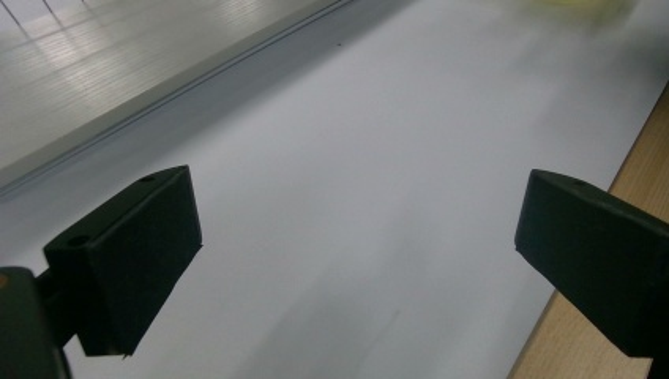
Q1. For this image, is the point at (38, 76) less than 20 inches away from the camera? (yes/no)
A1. yes

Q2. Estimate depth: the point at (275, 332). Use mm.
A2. approximately 138 millimetres

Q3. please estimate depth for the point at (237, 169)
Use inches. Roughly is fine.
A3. approximately 7 inches

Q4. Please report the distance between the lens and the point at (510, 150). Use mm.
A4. approximately 199 millimetres

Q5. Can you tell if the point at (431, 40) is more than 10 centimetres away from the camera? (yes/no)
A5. yes

